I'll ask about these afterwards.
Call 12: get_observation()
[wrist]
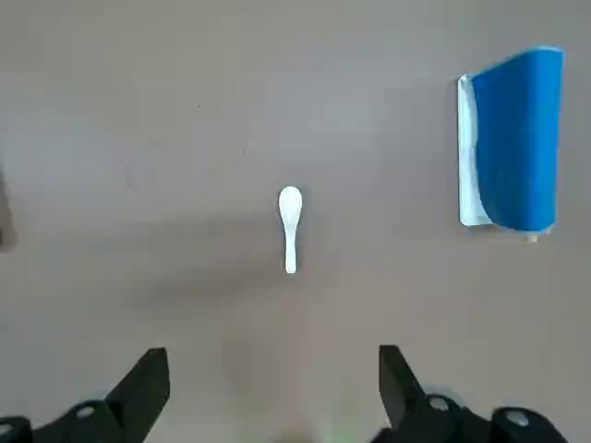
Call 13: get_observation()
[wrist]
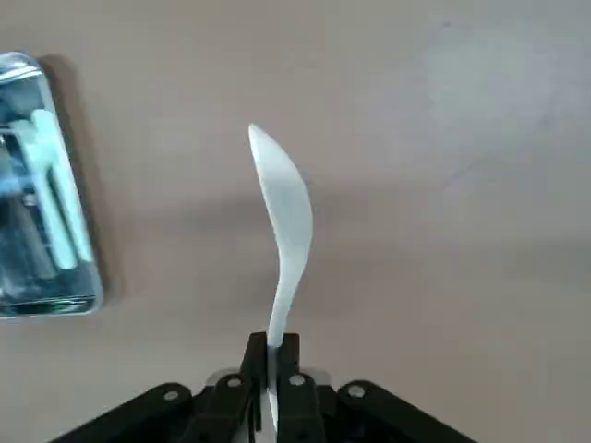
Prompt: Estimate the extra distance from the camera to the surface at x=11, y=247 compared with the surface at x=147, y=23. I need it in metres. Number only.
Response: 0.085

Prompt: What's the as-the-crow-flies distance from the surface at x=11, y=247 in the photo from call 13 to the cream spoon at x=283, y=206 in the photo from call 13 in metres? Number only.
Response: 0.413

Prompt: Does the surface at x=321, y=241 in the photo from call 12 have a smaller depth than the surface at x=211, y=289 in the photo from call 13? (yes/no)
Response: No

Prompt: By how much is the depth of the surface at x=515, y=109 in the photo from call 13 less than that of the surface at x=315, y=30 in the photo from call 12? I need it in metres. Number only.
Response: 0.274

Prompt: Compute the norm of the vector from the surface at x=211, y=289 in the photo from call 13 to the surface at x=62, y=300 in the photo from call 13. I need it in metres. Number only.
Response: 0.184

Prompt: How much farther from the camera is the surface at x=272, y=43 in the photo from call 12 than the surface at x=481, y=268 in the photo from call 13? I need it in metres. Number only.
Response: 0.250

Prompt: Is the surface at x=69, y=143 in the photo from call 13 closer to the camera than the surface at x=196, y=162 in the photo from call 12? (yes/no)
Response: Yes

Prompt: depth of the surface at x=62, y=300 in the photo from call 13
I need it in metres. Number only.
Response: 0.399

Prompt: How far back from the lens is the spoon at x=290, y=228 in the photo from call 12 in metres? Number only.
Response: 0.581

